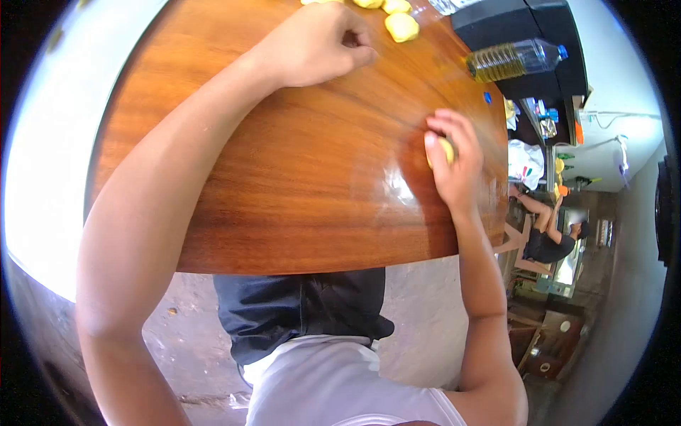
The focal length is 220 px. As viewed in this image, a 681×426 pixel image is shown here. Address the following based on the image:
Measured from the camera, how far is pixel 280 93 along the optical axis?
6.99 inches

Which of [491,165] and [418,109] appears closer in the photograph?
[418,109]

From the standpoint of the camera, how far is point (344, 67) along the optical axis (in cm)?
14.9

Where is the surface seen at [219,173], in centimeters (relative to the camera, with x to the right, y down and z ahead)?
(-10.0, -3.1, 16.0)

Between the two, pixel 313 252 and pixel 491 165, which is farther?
pixel 491 165

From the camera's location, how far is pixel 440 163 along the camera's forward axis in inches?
9.79

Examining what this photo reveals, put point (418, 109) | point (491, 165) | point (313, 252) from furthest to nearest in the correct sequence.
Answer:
point (491, 165) → point (418, 109) → point (313, 252)

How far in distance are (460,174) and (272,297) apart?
1.179ft

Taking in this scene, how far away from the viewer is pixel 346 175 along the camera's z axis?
0.726 feet

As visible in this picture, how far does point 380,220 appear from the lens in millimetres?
246

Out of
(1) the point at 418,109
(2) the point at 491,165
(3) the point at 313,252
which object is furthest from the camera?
(2) the point at 491,165

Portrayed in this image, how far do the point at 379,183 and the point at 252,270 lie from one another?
0.163 m

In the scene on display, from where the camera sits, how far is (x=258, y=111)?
169 mm

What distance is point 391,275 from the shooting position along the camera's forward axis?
1237 mm

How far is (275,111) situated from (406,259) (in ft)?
0.775

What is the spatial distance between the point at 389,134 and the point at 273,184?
14.9 centimetres

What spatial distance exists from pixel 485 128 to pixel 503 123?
17.3 centimetres

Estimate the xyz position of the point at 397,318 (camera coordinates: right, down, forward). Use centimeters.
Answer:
(39.5, 72.8, 133.1)

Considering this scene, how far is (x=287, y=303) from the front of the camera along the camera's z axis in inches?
14.28

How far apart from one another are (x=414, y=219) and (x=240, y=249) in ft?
0.689

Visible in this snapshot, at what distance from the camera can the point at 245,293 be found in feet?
1.083

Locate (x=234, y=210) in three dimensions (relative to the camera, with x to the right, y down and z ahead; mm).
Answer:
(-89, -1, 169)
